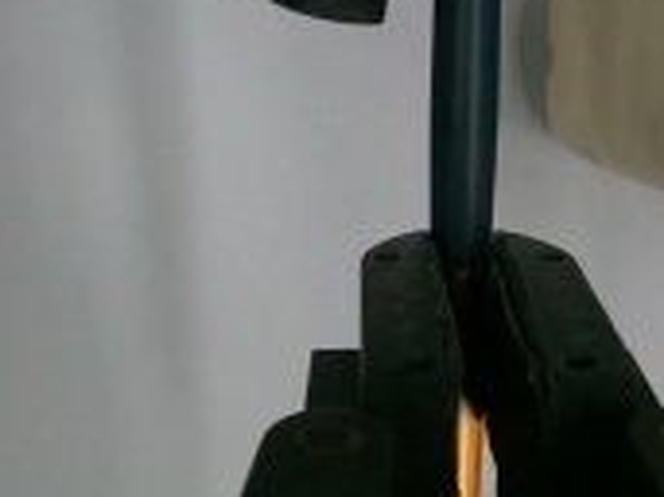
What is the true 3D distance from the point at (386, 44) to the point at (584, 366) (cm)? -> roughly 20.1 cm
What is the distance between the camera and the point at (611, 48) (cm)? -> roughly 22.7 cm
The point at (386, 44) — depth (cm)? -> roughly 26.3 cm
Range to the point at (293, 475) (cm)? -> roughly 6.2 cm
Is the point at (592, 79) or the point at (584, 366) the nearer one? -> the point at (584, 366)
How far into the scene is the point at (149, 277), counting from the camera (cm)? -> roughly 26.6 cm
